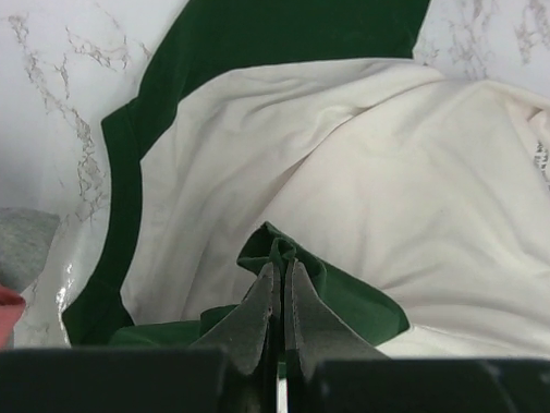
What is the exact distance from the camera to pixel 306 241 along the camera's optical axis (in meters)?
0.415

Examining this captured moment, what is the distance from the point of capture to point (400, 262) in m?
0.444

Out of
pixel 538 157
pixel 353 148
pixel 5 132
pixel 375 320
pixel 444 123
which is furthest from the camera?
pixel 538 157

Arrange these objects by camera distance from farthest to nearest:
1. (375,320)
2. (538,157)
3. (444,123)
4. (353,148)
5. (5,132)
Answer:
(538,157) > (444,123) > (353,148) > (5,132) > (375,320)

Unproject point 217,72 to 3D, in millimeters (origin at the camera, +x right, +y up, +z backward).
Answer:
(-53, 122, -395)

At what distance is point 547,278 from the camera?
0.515m

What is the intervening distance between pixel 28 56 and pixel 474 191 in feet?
1.511

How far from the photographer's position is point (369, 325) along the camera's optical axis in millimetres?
289

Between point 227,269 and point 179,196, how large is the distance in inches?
3.10

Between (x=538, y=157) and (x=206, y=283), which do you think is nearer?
(x=206, y=283)

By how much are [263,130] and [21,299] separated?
0.242m

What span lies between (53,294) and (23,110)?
0.491 ft

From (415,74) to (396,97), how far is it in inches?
1.53

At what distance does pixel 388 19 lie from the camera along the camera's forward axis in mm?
458

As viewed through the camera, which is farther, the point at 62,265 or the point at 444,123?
the point at 444,123

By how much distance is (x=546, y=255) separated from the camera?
0.516 m

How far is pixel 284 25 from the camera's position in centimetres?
41.9

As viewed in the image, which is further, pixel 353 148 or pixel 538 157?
pixel 538 157

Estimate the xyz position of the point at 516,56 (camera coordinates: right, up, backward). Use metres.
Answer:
(0.299, 0.186, -0.519)

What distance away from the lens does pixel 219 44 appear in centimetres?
39.5

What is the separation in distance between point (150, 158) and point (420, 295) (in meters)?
0.309

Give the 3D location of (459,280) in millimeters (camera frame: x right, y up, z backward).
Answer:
(207, -84, -471)

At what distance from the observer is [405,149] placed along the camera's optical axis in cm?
45.6
